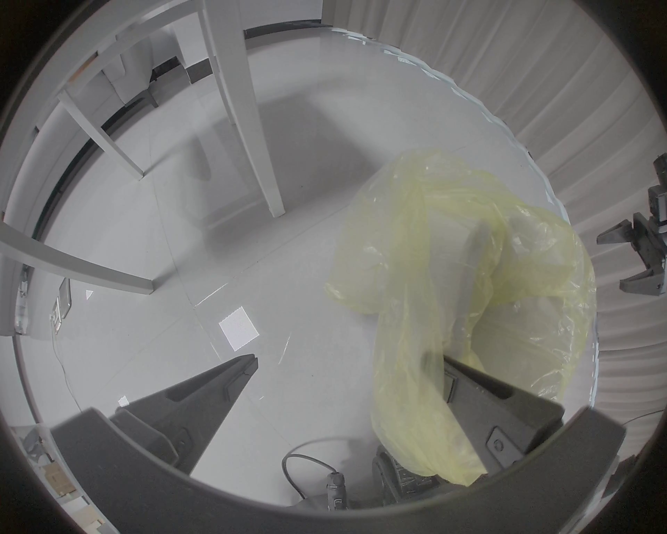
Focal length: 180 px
### Range to the surface at (x=351, y=430)?
Somewhere near 268 millimetres.

### Give me the range from the camera to the surface at (x=335, y=158).
About 392 millimetres from the camera.

### What's the distance between the surface at (x=172, y=330) and the surface at (x=220, y=136)?
Approximately 508 millimetres.

